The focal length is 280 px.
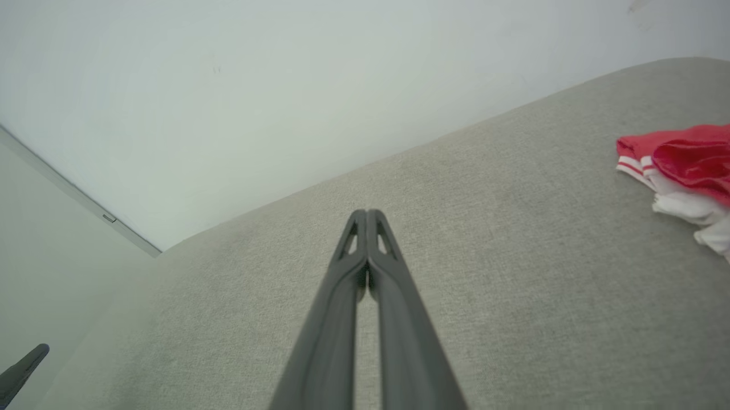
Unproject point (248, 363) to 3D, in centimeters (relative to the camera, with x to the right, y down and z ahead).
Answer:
(-11.0, 15.5, 26.2)

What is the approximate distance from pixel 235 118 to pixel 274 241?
37.6cm

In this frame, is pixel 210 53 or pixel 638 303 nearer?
pixel 638 303

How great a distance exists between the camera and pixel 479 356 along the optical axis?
180 mm

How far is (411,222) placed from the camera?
0.986ft

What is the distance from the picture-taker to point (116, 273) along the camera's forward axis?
863 mm

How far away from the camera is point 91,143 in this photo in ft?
2.387

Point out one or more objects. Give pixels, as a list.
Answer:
- garment [685,163]

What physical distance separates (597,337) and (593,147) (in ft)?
0.632

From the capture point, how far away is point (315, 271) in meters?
0.313

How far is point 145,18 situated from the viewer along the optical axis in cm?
52.9

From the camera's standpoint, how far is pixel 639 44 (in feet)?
1.537

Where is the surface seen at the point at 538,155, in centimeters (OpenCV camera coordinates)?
(18.7, -4.9, 29.2)

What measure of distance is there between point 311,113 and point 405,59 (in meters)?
0.225

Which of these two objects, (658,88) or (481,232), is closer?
(481,232)

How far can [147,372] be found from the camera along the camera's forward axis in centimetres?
32.3

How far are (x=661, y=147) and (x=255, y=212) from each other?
590mm
